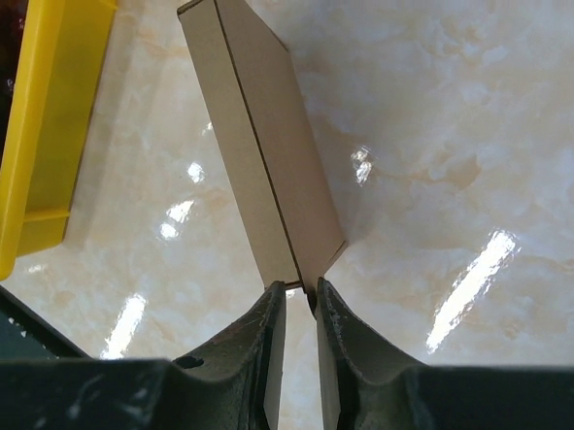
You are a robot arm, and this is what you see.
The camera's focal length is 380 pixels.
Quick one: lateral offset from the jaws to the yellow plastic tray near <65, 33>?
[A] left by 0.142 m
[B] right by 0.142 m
A
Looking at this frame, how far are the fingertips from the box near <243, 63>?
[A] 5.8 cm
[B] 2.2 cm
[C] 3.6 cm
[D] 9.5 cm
D
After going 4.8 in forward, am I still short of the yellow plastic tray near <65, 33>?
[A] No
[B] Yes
B
